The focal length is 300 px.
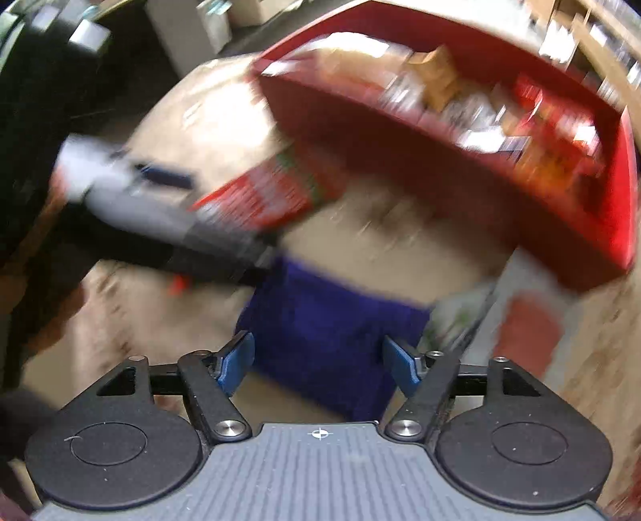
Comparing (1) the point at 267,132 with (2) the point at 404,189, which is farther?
(1) the point at 267,132

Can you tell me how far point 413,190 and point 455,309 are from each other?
0.284ft

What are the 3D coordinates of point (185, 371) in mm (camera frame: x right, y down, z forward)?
(-40, 30, 80)

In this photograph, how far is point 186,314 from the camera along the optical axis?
193 millimetres

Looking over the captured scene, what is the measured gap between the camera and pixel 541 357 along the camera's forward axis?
133mm

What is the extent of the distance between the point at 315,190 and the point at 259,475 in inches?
7.19

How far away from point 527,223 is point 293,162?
0.166 metres

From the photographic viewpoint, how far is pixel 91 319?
0.201 meters

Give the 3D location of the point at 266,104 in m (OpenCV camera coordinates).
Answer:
(-0.043, -0.135, 0.211)

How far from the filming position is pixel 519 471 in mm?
37

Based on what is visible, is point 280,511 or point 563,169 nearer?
point 280,511

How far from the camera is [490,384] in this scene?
0.071m

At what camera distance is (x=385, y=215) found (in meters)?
0.198

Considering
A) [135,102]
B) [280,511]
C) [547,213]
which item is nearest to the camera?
[280,511]

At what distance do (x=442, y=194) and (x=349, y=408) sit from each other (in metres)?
0.139

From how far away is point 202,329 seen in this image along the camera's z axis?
0.619ft

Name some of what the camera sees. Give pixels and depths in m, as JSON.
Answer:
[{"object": "dark blue packet", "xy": [332, 324], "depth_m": 0.142}]

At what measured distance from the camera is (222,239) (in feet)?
0.388
